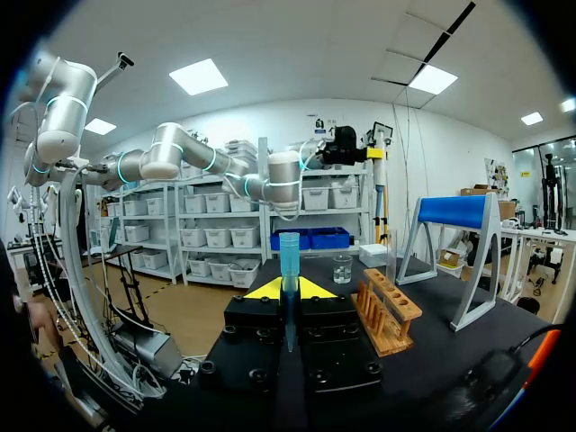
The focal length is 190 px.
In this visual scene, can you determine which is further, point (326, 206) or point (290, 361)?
point (326, 206)

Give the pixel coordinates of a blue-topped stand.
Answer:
(461, 213)

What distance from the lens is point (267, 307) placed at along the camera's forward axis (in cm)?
8.4

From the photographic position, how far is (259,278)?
64.7 centimetres

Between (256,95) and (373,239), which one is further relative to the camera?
(256,95)

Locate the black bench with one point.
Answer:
(436, 354)

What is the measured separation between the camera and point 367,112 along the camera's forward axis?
2.49m

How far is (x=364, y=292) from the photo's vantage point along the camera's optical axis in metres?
0.38

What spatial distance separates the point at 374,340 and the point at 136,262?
3.35 meters

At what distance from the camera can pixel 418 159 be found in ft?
8.10

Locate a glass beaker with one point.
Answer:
[342, 268]

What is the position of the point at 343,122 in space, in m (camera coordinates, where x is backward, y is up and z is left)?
(-2.513, 1.288, -0.756)

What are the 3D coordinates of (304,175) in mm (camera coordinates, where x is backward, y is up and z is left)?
(-2006, 378, -136)

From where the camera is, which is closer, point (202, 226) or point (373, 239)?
point (373, 239)

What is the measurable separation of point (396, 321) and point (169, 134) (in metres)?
0.79

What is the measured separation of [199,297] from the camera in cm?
184.0

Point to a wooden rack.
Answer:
(389, 311)

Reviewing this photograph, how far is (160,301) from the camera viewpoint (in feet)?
5.24

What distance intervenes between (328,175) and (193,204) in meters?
1.71

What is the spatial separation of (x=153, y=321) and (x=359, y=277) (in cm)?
178.9

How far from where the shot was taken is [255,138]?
8.481 feet

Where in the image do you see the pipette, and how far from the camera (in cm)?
(378,174), 42.9 cm
